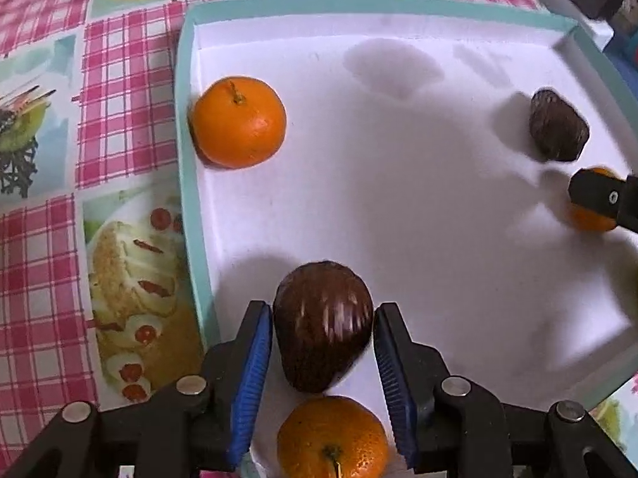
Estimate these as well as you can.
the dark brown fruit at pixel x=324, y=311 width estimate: 30 millimeters
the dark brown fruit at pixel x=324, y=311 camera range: 108 millimeters
